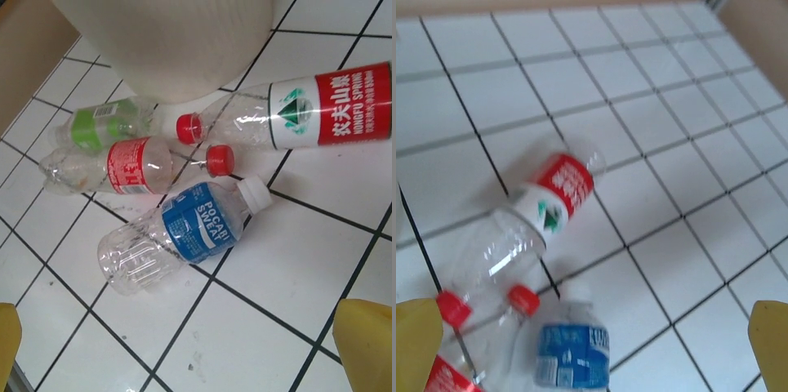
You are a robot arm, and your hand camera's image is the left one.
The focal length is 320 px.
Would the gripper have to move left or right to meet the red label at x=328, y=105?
right
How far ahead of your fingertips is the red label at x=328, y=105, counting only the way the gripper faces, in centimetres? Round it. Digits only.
20
